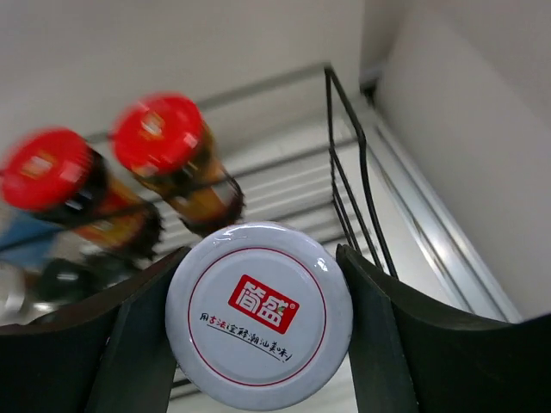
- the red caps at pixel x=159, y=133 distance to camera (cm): 23.0
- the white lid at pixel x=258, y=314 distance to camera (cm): 10.7
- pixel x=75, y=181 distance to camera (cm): 23.2
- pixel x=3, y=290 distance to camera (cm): 23.2
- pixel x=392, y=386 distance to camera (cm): 7.9
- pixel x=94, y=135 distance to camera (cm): 46.3
